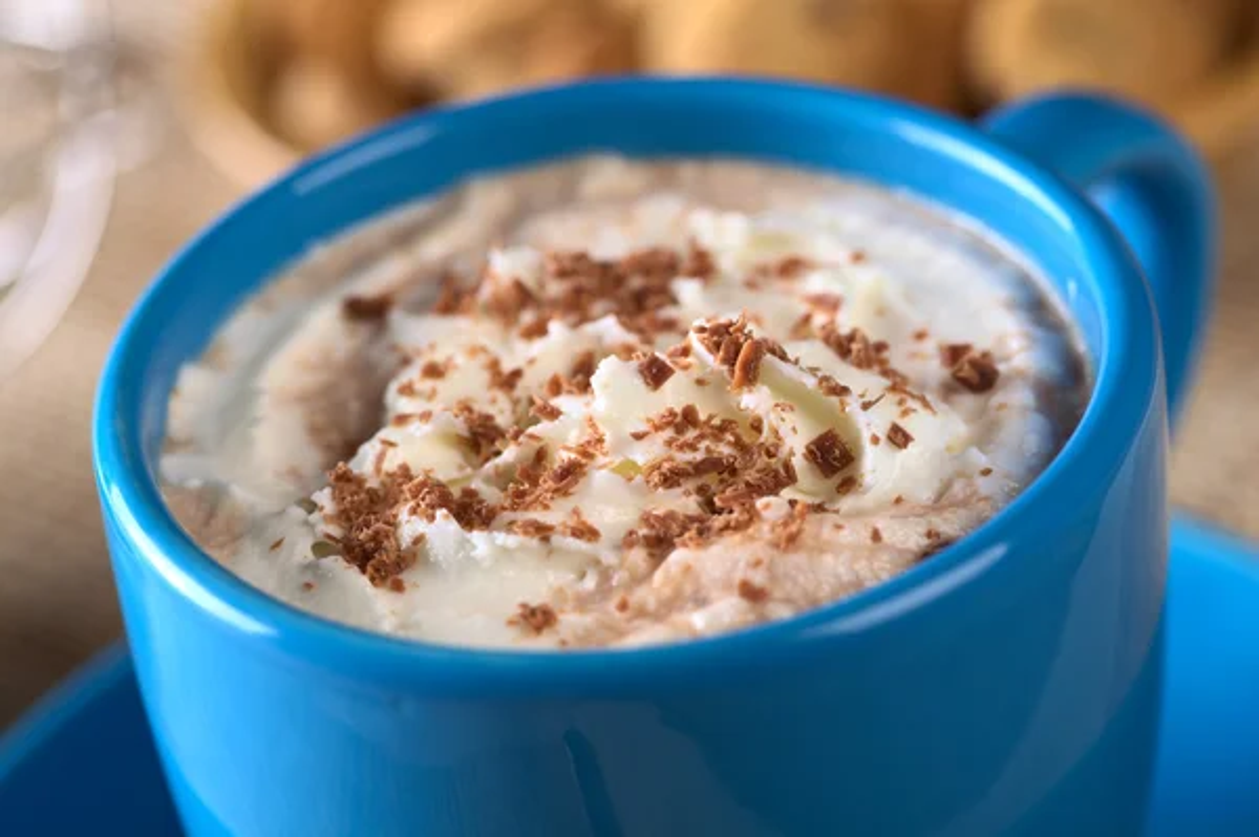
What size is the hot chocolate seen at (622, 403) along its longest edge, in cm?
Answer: About 7.8 cm, I think.
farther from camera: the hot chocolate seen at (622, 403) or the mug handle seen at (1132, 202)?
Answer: The mug handle, it's more distant.
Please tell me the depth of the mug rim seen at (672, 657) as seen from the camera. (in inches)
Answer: The mug rim seen at (672, 657) sits about 7.4 in away.
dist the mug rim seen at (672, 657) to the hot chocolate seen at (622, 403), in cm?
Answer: It's about 3.4 cm.
